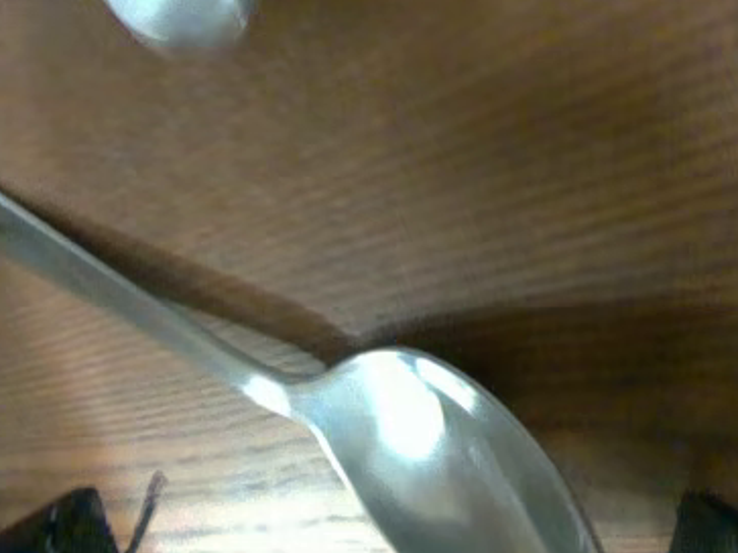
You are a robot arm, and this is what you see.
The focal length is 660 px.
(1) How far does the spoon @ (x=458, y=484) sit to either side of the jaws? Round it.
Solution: right 1 centimeter
